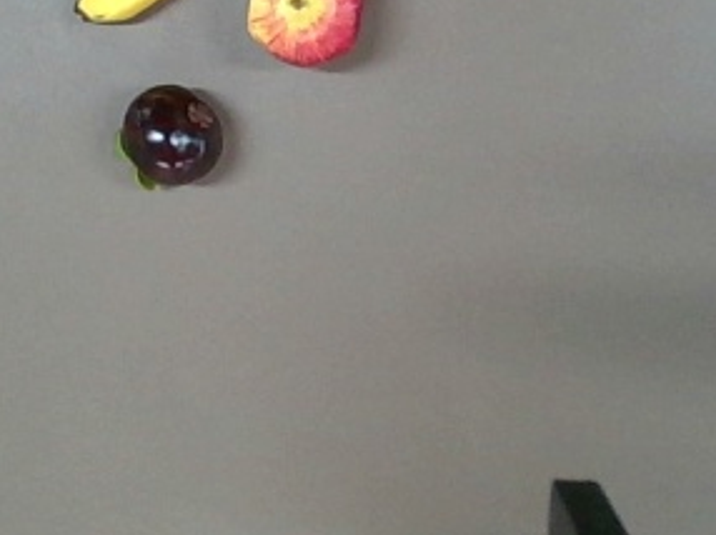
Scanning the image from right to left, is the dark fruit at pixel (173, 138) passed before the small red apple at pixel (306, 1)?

no

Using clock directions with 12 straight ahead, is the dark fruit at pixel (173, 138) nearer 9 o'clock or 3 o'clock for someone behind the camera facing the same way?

9 o'clock

